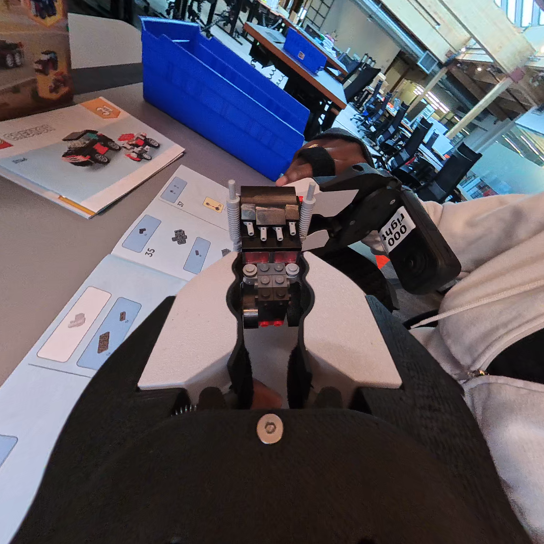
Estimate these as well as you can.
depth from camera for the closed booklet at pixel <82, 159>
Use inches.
10.0 inches
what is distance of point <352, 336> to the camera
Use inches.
3.0 inches
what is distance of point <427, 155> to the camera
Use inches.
125.0 inches
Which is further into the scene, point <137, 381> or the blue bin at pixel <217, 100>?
the blue bin at pixel <217, 100>
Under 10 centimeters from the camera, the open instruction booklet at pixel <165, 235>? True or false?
false
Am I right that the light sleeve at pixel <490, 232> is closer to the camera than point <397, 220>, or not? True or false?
false
